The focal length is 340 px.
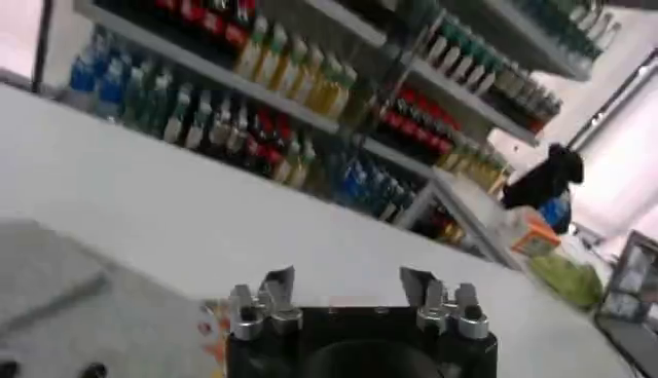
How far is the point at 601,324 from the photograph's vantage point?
856mm

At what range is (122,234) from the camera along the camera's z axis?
1.066 ft

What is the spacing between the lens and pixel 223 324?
1.005 feet

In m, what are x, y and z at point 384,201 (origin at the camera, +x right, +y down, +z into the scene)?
(0.250, 0.039, 1.580)

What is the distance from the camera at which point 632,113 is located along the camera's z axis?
238.2 cm

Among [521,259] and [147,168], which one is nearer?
[147,168]

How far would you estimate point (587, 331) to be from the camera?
2.576 feet

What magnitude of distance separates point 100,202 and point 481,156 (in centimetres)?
159.0

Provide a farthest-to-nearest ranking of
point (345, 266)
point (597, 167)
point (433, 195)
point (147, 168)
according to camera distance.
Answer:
1. point (597, 167)
2. point (433, 195)
3. point (345, 266)
4. point (147, 168)

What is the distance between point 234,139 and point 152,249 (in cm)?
97.5

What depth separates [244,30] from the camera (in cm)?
110.3

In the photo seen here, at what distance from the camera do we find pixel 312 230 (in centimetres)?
50.8

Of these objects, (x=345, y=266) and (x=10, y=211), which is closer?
(x=10, y=211)

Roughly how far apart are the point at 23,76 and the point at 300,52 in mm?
1367

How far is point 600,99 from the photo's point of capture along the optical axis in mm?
2203

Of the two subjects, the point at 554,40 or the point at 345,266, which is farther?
the point at 554,40

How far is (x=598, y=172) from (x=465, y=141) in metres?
1.844

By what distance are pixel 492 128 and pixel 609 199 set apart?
1724 mm

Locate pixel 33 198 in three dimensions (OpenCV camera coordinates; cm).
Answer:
(-27.0, 0.5, 30.6)

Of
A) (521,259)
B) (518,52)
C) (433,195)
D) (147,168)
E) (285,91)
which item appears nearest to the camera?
(147,168)

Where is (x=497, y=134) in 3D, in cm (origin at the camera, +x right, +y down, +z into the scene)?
(93.8, -33.4, 189.7)

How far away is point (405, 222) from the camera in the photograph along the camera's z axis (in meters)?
1.452

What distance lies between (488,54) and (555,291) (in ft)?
3.086
